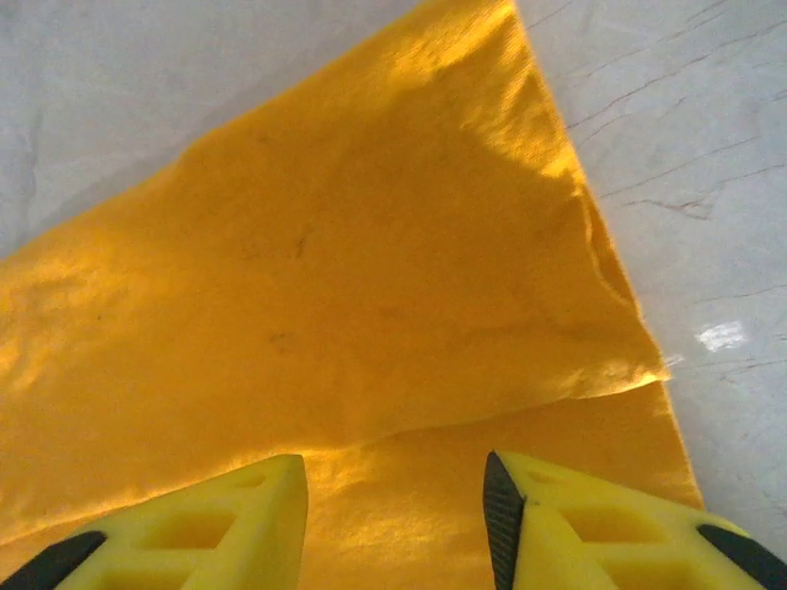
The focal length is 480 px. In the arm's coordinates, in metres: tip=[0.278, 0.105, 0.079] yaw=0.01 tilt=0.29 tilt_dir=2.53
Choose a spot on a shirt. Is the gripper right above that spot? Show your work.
Shirt: at (346, 283)
Spot straight below the gripper: (443, 345)
Error right in the image ≈ -0.032 m
Error up in the image ≈ 0.019 m
Image right, in the arm's axes = (cos(yaw), sin(yaw)) = (cos(0.01), sin(0.01)) = (1.000, 0.010)
Image up, in the arm's axes = (-sin(yaw), cos(yaw)) = (-0.010, 1.000)
Move = error right × image right + error up × image up = -0.032 × (1.000, 0.010) + 0.019 × (-0.010, 1.000) = (-0.032, 0.019) m
New position = tip + move = (0.278, 0.105) + (-0.032, 0.019) = (0.246, 0.124) m
Length of the move = √((-0.032)² + 0.019²) = 0.037 m
Lined up (within 0.02 m)? 0.037 ≥ 0.02, so no
